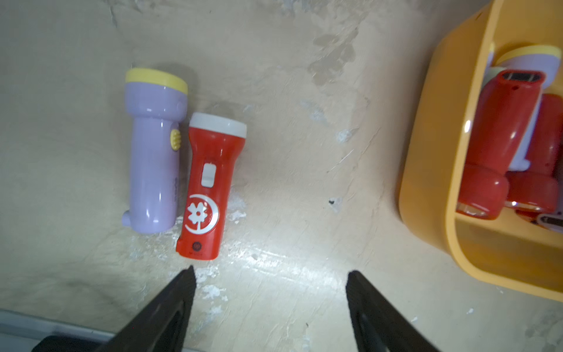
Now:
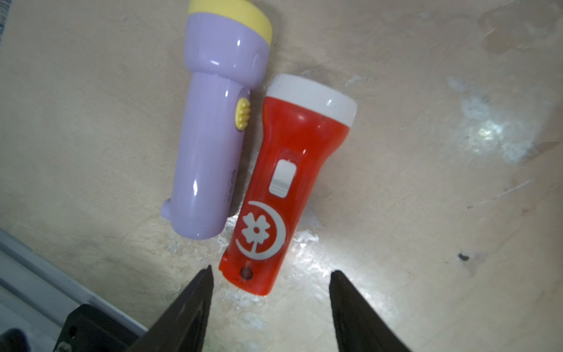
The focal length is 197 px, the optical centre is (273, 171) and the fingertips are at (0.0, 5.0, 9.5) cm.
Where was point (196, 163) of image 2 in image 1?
[147, 178]
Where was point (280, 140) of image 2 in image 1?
[203, 152]
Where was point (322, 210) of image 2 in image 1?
[244, 194]
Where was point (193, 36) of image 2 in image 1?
[131, 95]
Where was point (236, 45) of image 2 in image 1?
[163, 99]
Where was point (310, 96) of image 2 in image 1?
[216, 123]
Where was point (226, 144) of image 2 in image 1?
[167, 161]
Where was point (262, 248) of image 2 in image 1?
[204, 225]
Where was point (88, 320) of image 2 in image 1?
[56, 346]
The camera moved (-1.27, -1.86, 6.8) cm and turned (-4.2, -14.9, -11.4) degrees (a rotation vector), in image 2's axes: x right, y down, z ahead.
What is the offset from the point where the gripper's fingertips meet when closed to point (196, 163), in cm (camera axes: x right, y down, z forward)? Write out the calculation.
In image 1: (147, 178)
Lens distortion: small, but non-square pixels can throw off triangulation
Depth by eye ≈ 10.6 cm
Right of the camera = (x − centre x) × depth / focal length = (196 − 273) × 10.6 / 197 = -4.1 cm
Down from the camera = (y − centre y) × depth / focal length = (163 − 171) × 10.6 / 197 = -0.4 cm
Offset = (right, down, depth) − fingertips = (-4.1, -0.4, 10.6) − (0.0, 5.0, 9.5) = (-4.1, -5.4, 1.1) cm
Would closing now pinch that exact spot? no
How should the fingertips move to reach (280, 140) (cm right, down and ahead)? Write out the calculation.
In image 1: (203, 152)
Lens distortion: small
Without the rotation = (203, 152) rotated by (4.2, 14.9, 11.4) degrees = (262, 131)
Parallax in x = 262 − 280 = -18 px
Pixels from centre = 262 − 273 = -11 px
Depth = (focal length × move right − pixels from centre × move ahead) / parallax = (197 × (-1.27) − (-11) × 6.8) / (-18) = (-250.19 − (-74.8)) / (-18) = -175.39 / (-18) = 9.7 cm
Right of the camera = (x − centre x) × depth / focal length = (280 − 273) × 9.7 / 197 = 0.3 cm
Down from the camera = (y − centre y) × depth / focal length = (140 − 171) × 9.7 / 197 = -1.5 cm
Offset = (right, down, depth) − fingertips = (0.3, -1.5, 9.7) − (0.0, 5.0, 9.5) = (0.3, -6.5, 0.2) cm
Would closing now pinch that exact spot? no
